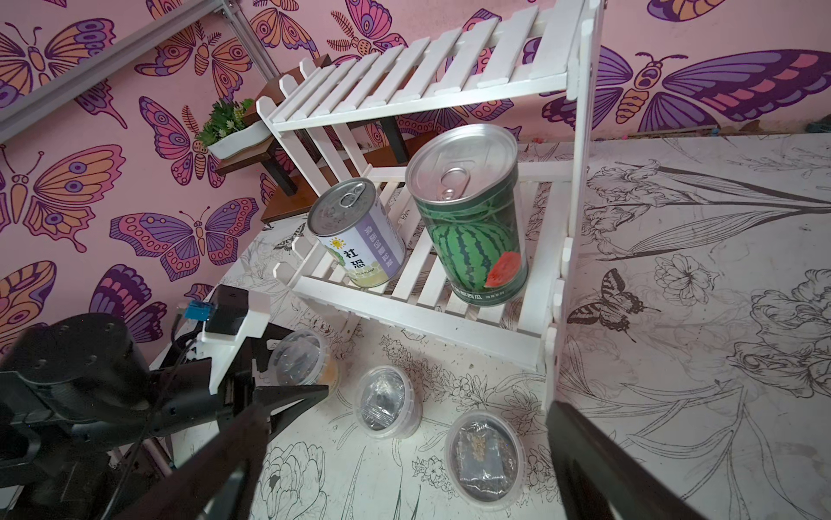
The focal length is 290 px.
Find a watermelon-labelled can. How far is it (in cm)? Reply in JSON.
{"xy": [463, 174], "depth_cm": 19.1}
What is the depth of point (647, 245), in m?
0.370
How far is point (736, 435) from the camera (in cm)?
25.0
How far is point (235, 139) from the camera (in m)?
0.622
